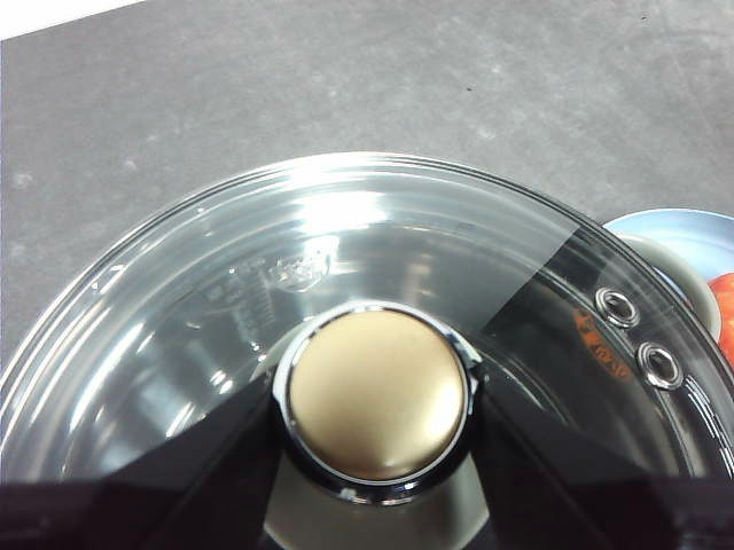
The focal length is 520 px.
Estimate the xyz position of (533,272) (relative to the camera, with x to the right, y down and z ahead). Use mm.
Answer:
(54, -1, 177)

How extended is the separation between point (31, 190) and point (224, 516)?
401mm

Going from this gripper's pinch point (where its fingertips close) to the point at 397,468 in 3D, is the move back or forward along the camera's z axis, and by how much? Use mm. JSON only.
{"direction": "back", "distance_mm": 24}

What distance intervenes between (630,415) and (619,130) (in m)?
0.353

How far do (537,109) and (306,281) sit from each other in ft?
1.137

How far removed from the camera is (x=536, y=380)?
18.5 cm

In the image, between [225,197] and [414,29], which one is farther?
[414,29]

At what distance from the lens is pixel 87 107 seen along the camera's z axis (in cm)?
45.6

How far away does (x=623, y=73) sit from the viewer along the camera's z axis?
492mm

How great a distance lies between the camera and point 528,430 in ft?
0.316

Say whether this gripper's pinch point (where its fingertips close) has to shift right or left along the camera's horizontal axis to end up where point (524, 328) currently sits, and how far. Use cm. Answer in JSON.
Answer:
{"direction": "right", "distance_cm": 5.2}

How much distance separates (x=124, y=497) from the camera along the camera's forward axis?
7.0cm

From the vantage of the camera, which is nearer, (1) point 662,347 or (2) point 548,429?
(2) point 548,429

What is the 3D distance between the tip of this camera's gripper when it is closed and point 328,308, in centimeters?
7.4

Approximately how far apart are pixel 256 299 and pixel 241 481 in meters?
0.099

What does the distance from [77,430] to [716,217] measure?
1.355ft

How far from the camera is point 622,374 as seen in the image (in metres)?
0.172

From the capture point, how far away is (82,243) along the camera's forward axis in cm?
37.9

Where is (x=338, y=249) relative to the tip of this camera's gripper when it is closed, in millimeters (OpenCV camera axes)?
(-14, -37, 69)

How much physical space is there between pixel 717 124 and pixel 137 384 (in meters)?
0.500

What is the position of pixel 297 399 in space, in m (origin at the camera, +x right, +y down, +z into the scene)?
(-0.017, 0.027, 0.115)

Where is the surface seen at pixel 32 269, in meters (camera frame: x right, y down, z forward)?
(-0.240, -0.004, 0.367)

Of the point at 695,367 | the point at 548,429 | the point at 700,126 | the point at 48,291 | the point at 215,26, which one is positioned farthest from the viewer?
the point at 215,26

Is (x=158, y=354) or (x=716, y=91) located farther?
(x=716, y=91)

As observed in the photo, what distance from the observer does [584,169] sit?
425 mm

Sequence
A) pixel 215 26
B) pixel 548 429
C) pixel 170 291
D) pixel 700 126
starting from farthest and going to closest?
pixel 215 26 > pixel 700 126 > pixel 170 291 > pixel 548 429

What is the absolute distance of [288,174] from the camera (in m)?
0.195
